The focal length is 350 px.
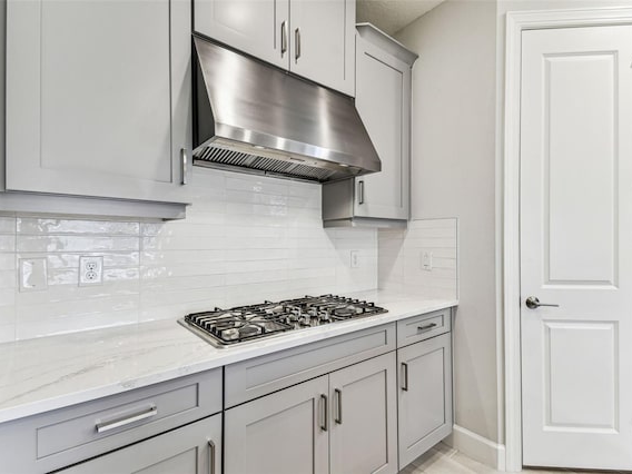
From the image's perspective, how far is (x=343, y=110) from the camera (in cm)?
184

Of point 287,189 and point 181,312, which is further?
point 287,189

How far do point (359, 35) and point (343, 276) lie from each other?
58.7 inches

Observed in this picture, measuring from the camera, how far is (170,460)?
3.36 ft

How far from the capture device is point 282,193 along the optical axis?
2.06m

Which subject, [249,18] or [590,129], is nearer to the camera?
[249,18]

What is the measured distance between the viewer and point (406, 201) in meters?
2.34

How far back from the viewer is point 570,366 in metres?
1.92

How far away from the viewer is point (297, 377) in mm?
1336

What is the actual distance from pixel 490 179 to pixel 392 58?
979mm

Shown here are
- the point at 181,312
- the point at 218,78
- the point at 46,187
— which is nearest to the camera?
the point at 46,187

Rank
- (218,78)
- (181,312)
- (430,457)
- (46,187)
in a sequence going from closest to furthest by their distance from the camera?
(46,187), (218,78), (181,312), (430,457)

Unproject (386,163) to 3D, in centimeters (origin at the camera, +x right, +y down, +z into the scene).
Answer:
(44, -46, 219)

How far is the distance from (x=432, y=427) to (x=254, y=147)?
1.79 m

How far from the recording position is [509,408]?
1942mm

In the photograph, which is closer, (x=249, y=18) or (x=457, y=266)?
(x=249, y=18)

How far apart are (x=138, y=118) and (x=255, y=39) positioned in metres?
0.66

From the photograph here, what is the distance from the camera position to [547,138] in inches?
76.4

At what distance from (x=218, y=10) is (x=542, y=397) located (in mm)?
2514

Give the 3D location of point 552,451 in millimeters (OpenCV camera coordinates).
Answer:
(1307, 1184, 1934)

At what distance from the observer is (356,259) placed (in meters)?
2.47

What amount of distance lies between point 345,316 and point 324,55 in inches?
52.1

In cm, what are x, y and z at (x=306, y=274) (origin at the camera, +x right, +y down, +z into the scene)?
(-6, 23, 219)
